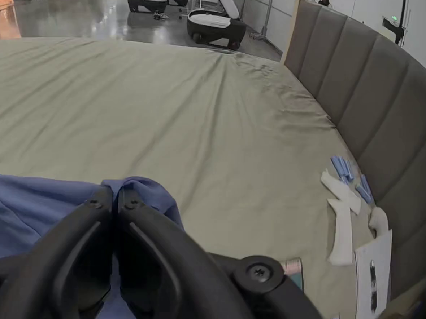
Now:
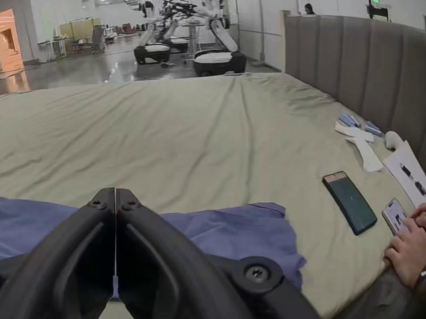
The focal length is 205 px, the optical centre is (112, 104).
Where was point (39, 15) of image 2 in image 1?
out of view
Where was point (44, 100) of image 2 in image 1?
out of view
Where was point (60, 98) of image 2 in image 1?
[9, 53]
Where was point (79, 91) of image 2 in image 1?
[32, 45]
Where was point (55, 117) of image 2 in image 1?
out of view
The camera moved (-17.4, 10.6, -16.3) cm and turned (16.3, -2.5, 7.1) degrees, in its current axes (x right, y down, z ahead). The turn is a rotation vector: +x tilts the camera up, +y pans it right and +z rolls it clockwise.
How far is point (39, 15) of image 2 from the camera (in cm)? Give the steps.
Same point in image 1: out of view, so can't triangulate
Estimated depth ≈ 700.2 cm
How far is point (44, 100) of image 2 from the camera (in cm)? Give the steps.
Same point in image 1: out of view, so can't triangulate
Estimated depth ≈ 107.0 cm
